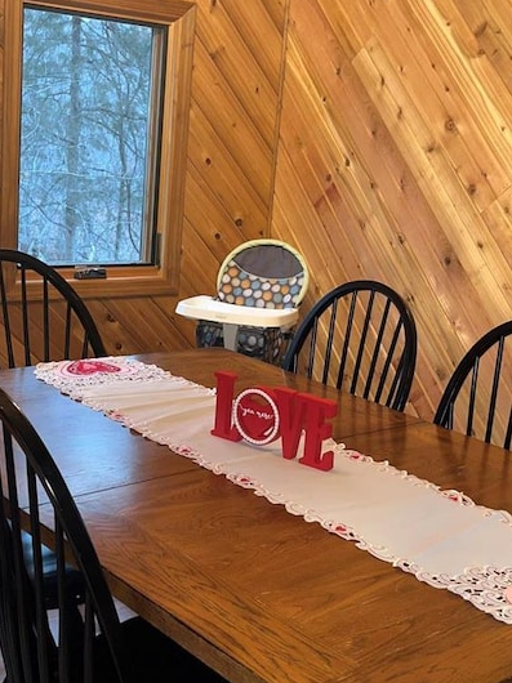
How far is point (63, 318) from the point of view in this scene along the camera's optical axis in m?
3.89

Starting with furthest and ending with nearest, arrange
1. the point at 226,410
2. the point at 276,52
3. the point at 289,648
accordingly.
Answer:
the point at 276,52 → the point at 226,410 → the point at 289,648

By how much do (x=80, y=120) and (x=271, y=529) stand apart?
2618 mm

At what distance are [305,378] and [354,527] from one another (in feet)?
3.68

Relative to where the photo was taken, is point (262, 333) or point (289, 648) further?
point (262, 333)

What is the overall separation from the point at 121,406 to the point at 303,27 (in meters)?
2.53

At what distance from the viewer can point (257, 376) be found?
110 inches

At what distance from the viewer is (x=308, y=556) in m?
1.61

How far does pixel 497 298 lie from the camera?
3.64 m

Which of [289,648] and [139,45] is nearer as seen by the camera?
[289,648]

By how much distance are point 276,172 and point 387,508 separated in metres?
2.87

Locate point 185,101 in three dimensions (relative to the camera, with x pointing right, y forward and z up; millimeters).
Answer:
(-301, 4079, 1020)

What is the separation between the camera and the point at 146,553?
5.19 feet

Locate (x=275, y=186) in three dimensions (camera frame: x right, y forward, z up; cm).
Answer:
(9, 450, 73)

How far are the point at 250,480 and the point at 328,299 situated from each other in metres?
1.11

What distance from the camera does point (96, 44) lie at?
3.88 metres

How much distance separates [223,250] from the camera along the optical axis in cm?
437

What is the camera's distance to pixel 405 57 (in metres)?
3.89

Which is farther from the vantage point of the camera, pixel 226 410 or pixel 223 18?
pixel 223 18

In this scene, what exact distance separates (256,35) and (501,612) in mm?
3356

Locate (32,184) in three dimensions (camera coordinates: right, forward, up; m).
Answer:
(-0.89, 3.81, 0.62)

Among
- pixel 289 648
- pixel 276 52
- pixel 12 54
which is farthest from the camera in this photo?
pixel 276 52

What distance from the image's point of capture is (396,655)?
1312 mm
